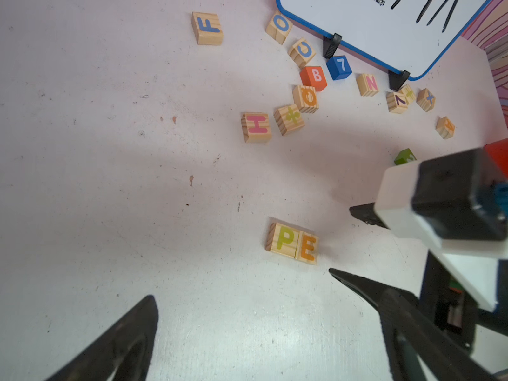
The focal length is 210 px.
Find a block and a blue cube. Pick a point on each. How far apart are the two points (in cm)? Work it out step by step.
Block: at (205, 21), depth ≈ 24.7 cm
Blue cube: at (338, 66), depth ≈ 32.2 cm
Offset across the image ≈ 18.3 cm
Depth offset = 32.2 − 24.7 = 7.5 cm
Distance = √(offset across the image² + depth offset²) = √(18.3² + 7.5²) = 19.8 cm
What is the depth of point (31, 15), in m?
0.194
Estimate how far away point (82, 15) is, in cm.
21.0
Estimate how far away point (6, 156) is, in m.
0.167
